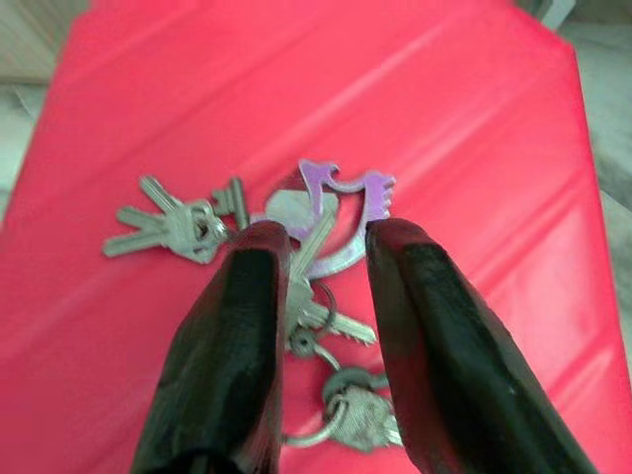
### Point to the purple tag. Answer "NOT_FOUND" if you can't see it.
(345,187)

